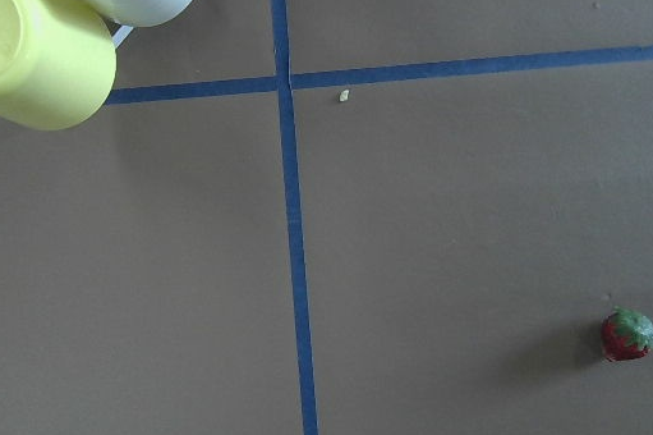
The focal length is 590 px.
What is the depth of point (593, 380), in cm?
40.2
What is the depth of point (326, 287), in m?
0.404
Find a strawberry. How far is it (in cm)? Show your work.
Location: (629, 334)
Edge pixels: (629, 310), (629, 360)
Size in the image = 360 − 310 = 50 px
Actual size ≈ 3.1 cm
Depth = focal length × actual size / size in the image = 590 × 3.1 / 50 = 36.6 cm
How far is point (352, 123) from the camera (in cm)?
39.5
